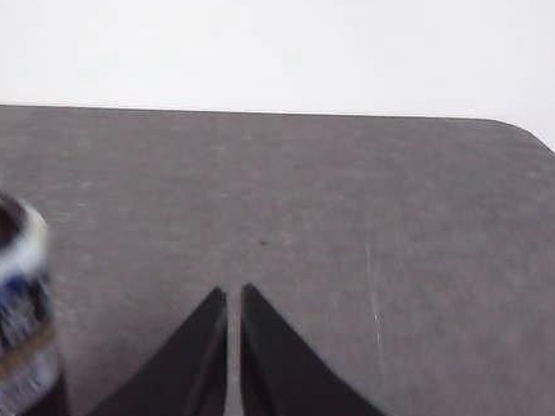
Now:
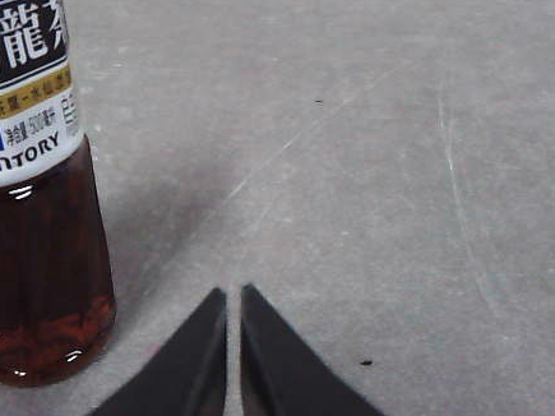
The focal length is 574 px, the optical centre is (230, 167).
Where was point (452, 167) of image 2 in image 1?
[376, 317]
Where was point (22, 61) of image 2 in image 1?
[20, 340]
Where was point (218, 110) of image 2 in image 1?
[173, 256]
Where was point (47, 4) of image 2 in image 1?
[39, 289]
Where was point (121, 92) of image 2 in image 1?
[84, 237]
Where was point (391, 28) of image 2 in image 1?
[327, 159]
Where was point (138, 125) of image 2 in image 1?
[100, 275]
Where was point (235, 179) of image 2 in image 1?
hidden
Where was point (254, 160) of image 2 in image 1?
hidden
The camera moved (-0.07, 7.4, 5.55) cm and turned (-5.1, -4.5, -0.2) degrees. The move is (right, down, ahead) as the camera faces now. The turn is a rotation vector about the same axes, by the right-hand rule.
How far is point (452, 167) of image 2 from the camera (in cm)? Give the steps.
Match in image 1: (376, 317)
Lens distortion: small
With the camera's turn undone = (376, 317) rotated by (5.1, 4.5, 0.2) degrees = (421, 267)
Shift in y = 267 - 167 = 100 px
Pixels from centre = 267 - 167 = 100 px
Depth = (focal length * move down - pixels from centre * move ahead) / shift = (574 * 7.4 - 100 * 5.55) / 100 = (4247.6 - 555) / 100 = 3692.6 / 100 = 36.9 cm
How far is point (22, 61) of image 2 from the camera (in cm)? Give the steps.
Match in image 1: (20, 340)
Lens distortion: small
With the camera's turn undone = (20, 340) rotated by (5.1, 4.5, 0.2) degrees = (73, 281)
Shift in y = 281 - 61 = 220 px
Pixels from centre = 281 - 167 = 114 px
Depth = (focal length * move down - pixels from centre * move ahead) / shift = (574 * 7.4 - 114 * 5.55) / 220 = (4247.6 - 632.7) / 220 = 3614.9 / 220 = 16.4 cm
